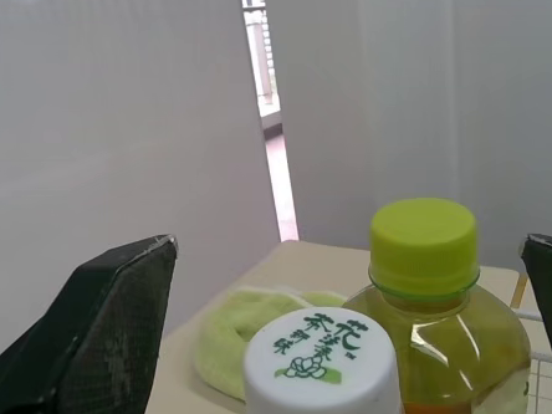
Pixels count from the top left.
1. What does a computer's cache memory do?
It keeps frequently used data close to the processor so it can be reached quickly.
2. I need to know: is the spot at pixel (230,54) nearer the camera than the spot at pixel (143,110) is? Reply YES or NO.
NO
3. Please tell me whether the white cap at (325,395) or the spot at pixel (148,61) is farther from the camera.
the spot at pixel (148,61)
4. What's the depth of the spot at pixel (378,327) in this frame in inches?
3.5 inches
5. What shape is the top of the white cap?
The top of the white cap is round.
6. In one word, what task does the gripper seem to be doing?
Grasping
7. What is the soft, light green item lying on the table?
It looks like a folded or crumpled cloth.
